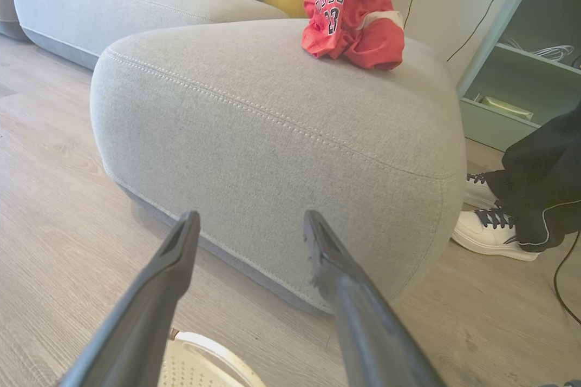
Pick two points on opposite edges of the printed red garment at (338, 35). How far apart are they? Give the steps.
Real span: about 14.0 cm
Opposite edges: (302, 35), (404, 35)
Span in the image = 404 - 302 = 102 px
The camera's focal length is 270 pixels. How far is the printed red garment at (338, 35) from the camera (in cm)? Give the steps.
Distance = focal length * real span / span in the image = 270 * 14.0 / 102 = 37.1 cm
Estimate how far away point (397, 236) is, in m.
0.271
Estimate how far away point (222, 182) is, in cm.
34.3
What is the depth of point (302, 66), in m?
0.351
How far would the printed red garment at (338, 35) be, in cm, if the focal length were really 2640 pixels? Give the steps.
Distance = focal length * real span / span in the image = 2640 * 14.0 / 102 = 362.4 cm
